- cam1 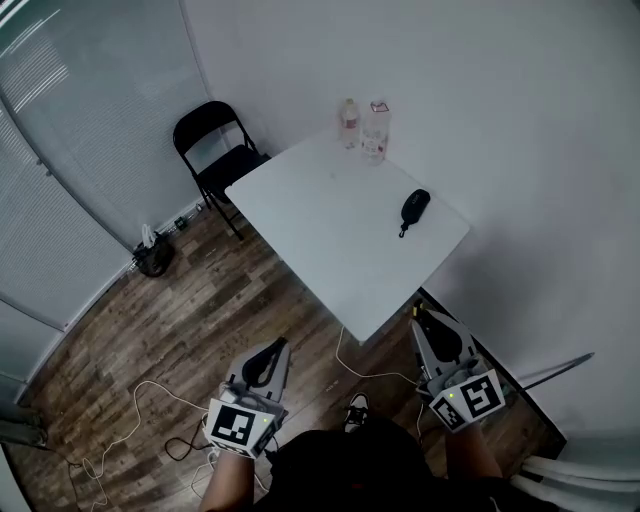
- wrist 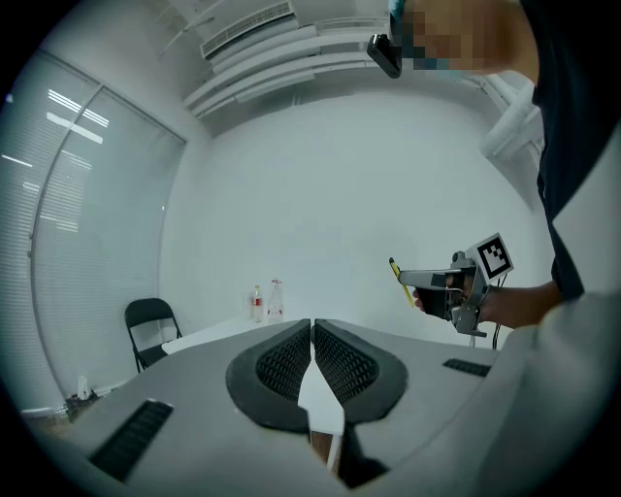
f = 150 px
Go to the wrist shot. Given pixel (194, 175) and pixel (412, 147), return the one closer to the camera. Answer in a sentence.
Of pixel (194, 175) and pixel (412, 147), the one in front from the camera's view is pixel (412, 147).
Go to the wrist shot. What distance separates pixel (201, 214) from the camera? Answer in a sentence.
The distance from the camera to pixel (201, 214) is 49.1 inches.
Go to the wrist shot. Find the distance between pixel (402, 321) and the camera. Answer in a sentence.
From where the picture was taken, pixel (402, 321) is about 28.0 inches away.
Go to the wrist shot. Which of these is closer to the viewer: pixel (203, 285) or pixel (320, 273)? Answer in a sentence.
Depth-wise, of pixel (203, 285) and pixel (320, 273), the nearer is pixel (320, 273).
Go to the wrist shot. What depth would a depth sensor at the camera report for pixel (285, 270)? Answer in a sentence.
The range from the camera to pixel (285, 270) is 36.7 inches.
